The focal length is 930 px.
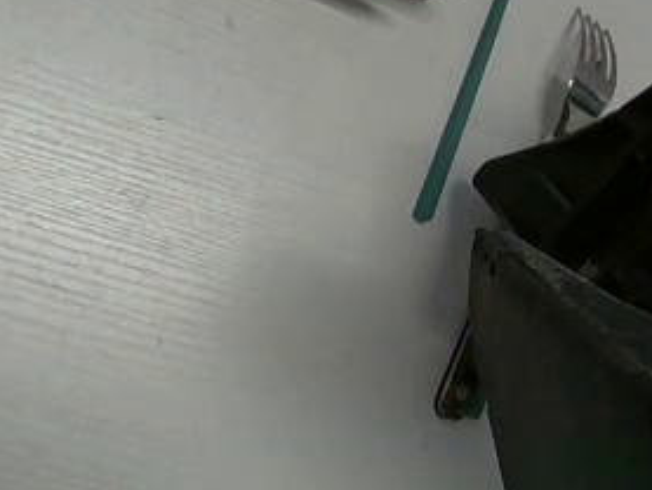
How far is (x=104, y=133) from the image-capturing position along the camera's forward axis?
0.345 meters

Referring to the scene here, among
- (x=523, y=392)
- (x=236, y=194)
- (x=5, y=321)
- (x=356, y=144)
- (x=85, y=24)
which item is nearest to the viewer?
(x=523, y=392)

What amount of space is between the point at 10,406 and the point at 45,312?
0.034 m

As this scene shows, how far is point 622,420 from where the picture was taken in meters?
0.093

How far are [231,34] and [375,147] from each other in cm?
7.9

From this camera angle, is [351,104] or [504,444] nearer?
[504,444]

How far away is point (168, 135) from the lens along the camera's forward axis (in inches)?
14.02

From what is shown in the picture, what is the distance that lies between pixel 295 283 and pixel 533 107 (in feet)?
0.498

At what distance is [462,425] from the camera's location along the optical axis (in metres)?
0.406

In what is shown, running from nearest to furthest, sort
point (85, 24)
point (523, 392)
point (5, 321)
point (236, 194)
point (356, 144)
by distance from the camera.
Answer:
1. point (523, 392)
2. point (5, 321)
3. point (85, 24)
4. point (236, 194)
5. point (356, 144)

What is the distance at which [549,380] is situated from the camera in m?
0.114

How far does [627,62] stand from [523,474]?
0.390 m

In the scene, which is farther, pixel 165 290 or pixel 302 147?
pixel 302 147

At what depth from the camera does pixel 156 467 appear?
1.125 ft

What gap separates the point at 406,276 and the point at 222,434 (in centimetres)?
10.3

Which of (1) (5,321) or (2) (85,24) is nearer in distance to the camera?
(1) (5,321)

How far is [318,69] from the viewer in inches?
15.37

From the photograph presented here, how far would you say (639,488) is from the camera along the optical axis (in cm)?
9.0

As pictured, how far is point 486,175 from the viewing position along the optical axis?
389 mm

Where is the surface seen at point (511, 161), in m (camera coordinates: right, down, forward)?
(0.074, -0.034, 0.379)

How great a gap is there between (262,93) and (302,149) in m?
0.029

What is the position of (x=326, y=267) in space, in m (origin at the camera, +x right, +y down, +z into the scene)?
(-0.001, 0.008, 0.383)

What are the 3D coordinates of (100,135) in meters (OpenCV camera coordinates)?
(-0.086, -0.042, 0.344)
